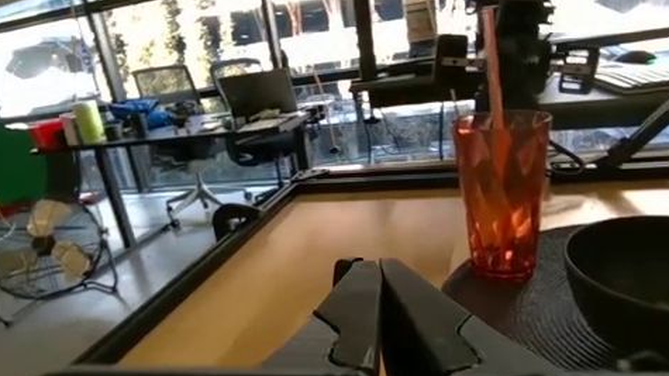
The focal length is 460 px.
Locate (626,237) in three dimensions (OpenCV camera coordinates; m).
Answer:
(0.248, 0.042, 0.384)

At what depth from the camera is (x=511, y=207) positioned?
43.1 cm

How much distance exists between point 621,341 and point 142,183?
12.913ft

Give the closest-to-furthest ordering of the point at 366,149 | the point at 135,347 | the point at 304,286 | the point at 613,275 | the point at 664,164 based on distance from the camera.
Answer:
the point at 613,275
the point at 135,347
the point at 304,286
the point at 664,164
the point at 366,149

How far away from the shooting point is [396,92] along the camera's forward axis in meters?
1.075

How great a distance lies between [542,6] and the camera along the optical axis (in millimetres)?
528

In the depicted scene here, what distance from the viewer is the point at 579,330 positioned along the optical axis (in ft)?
1.211

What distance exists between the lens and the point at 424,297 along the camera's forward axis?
80 mm

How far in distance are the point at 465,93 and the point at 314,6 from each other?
295.6 cm

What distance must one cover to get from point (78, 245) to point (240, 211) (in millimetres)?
1996

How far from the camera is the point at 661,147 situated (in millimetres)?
720

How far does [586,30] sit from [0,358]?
3642 mm

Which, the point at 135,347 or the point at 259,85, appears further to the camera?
the point at 259,85

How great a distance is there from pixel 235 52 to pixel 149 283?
6.212ft

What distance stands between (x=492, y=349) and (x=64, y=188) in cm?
310.0

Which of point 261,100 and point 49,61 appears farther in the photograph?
point 49,61

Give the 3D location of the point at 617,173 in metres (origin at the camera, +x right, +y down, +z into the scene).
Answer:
(0.426, -0.021, 0.682)

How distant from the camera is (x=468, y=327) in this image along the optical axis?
0.225ft

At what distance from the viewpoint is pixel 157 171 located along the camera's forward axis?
3.772 meters

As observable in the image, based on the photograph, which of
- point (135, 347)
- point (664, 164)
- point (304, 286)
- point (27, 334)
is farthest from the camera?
point (27, 334)

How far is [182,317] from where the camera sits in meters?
0.477

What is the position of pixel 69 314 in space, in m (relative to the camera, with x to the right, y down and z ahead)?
(-1.305, 0.625, 2.208)

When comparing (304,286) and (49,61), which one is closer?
(304,286)
